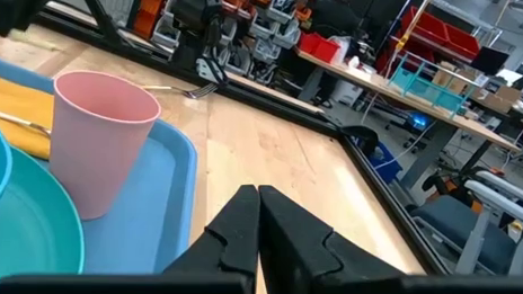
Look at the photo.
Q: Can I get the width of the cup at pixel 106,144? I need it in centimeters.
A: 6.6 cm
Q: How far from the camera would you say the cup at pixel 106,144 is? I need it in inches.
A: 10.3 in
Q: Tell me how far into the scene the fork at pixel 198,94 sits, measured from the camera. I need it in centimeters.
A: 67.5 cm
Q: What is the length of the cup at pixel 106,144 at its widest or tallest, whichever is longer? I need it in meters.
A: 0.095 m
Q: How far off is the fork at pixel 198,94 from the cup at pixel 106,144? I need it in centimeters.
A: 42.5 cm
